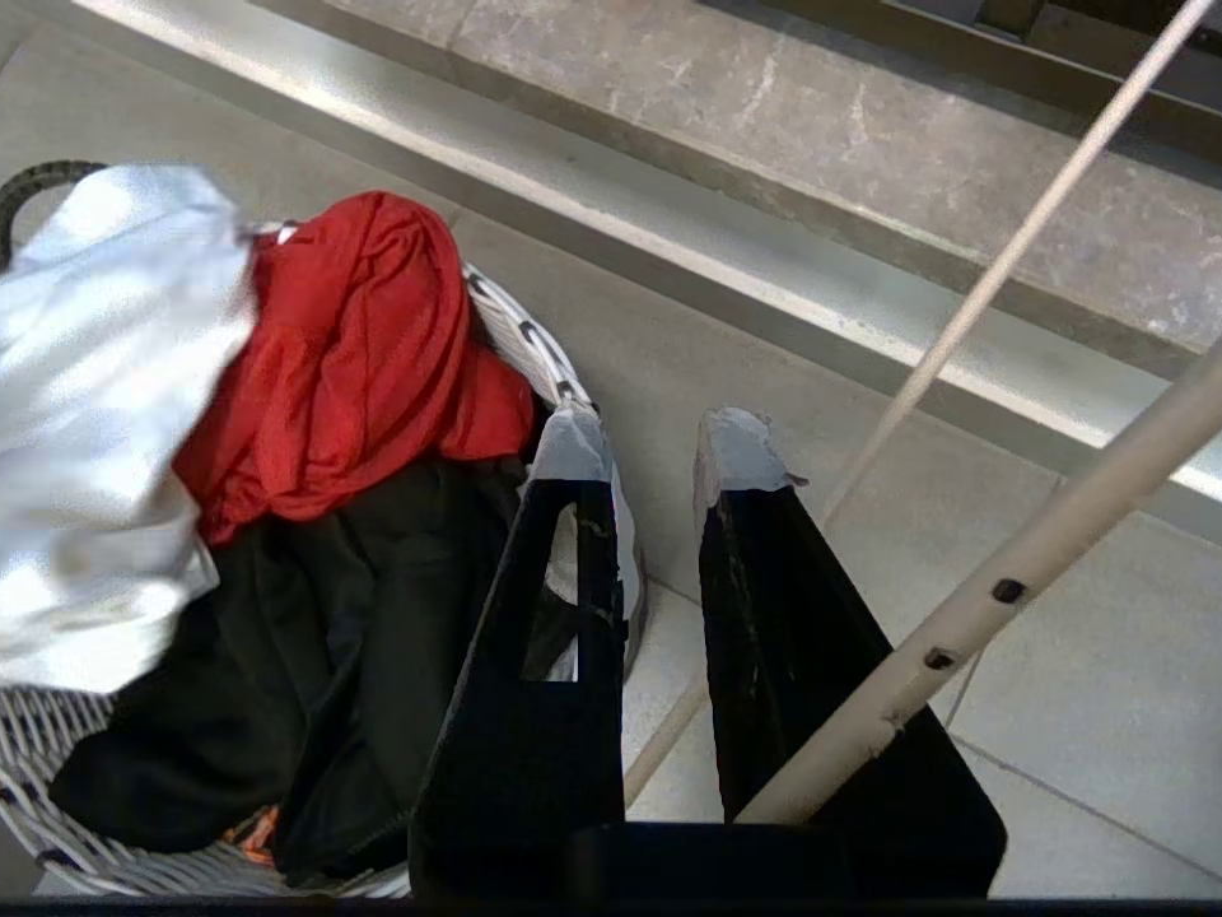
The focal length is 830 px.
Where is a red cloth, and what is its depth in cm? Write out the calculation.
Location: (360, 386)
Endpoints: (291, 236), (370, 485)
Size in the image = √((370 - 291)² + (485 - 236)²) = 261 px
True size ≈ 12.7 cm
Depth = focal length × true size / size in the image = 830 × 12.7 / 261 = 40.4 cm
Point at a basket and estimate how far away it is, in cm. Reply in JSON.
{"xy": [22, 724], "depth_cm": 43.7}
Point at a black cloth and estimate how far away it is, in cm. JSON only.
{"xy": [288, 704], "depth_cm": 40.7}
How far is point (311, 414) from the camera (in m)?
0.389
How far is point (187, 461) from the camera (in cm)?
38.6
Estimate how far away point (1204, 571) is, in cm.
64.8
